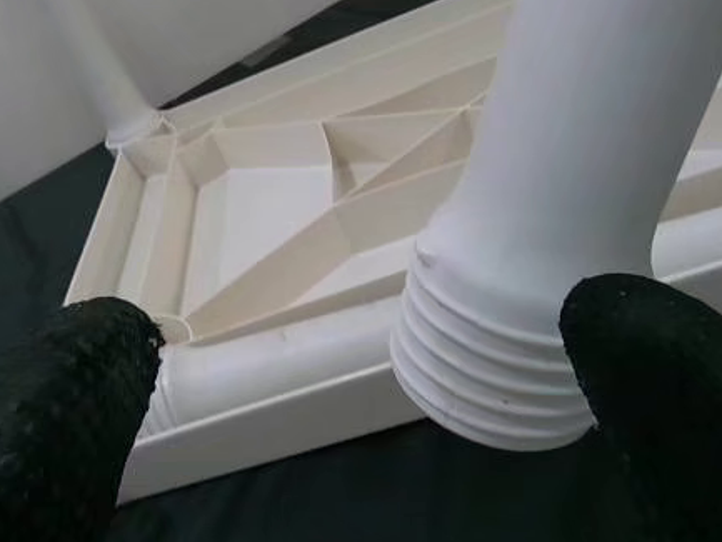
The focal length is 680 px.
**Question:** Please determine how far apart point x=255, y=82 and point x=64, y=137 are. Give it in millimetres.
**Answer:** ~223 millimetres

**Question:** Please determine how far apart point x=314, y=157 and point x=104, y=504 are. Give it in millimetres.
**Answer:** ~360 millimetres

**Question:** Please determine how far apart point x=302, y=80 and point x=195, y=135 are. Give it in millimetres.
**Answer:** ~97 millimetres

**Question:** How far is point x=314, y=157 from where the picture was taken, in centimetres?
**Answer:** ~42.4 centimetres

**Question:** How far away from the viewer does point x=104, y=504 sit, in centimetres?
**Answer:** ~7.8 centimetres

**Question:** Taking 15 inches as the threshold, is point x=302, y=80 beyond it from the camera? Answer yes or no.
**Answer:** yes

